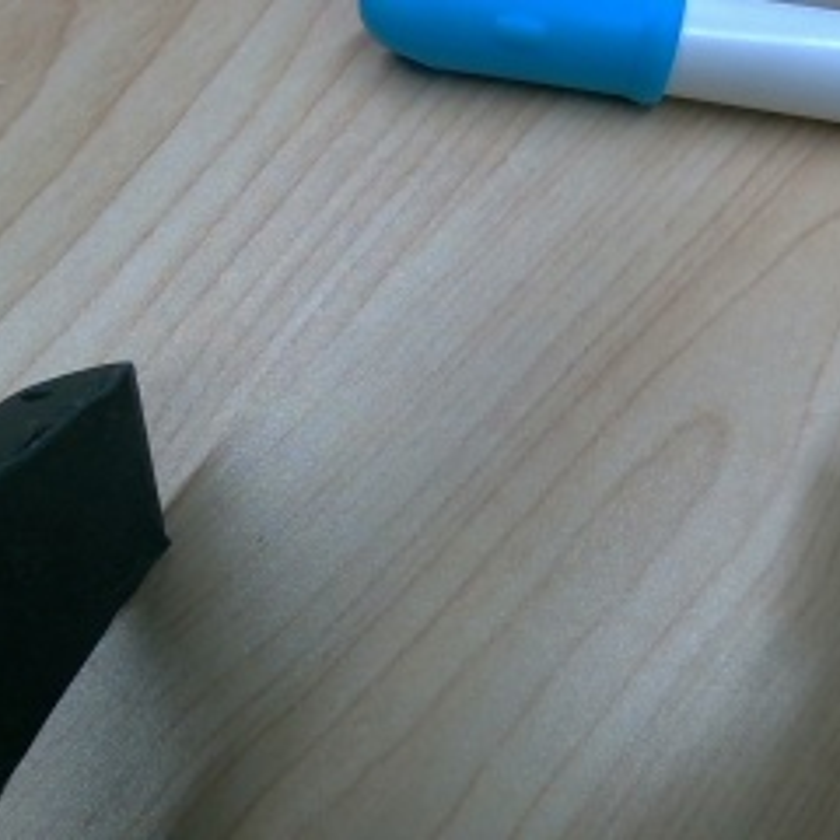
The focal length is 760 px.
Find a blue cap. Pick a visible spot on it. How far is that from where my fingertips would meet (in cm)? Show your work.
Where the fingertips would meet: pixel (516, 387), depth: about 10.8 cm
Blue cap: pixel (589, 43), depth: about 11.2 cm
Ahead = object depth - fingertip depth = 11.2 - 10.8 = 0.4 cm
Right of the fingertips: about 1.1 cm
Down from the fingertips: about -5.1 cm
Straight-line distance = sqrt(ahead^2 + right^2 + down^2) = sqrt(0.4^2 + 1.1^2 + (-5.1)^2) = 5.2 cm
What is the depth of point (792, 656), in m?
0.090
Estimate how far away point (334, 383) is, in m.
0.102
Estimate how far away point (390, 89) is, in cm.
12.1
